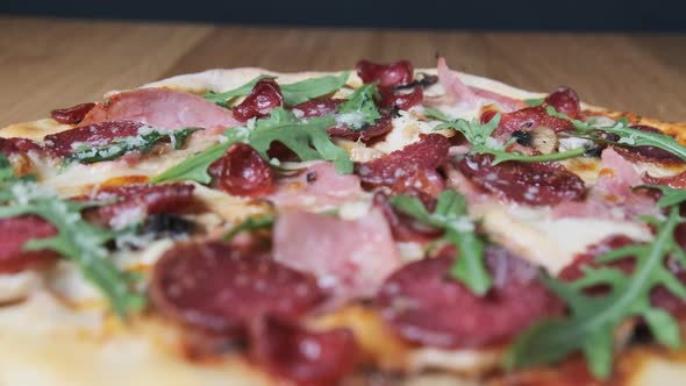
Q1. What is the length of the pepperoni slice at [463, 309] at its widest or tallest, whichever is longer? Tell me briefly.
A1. The actual length of the pepperoni slice at [463, 309] is close to 5 cm.

